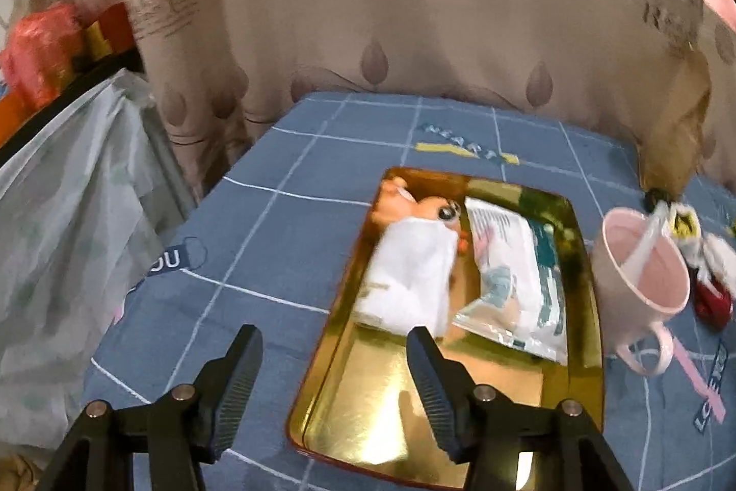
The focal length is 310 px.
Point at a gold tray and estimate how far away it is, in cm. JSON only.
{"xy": [357, 413], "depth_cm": 17.9}
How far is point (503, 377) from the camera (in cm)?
17.8
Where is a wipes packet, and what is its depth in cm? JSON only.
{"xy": [518, 310], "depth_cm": 17.6}
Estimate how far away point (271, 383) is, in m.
0.202
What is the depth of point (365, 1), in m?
0.374
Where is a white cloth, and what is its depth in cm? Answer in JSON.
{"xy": [405, 287], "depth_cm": 20.4}
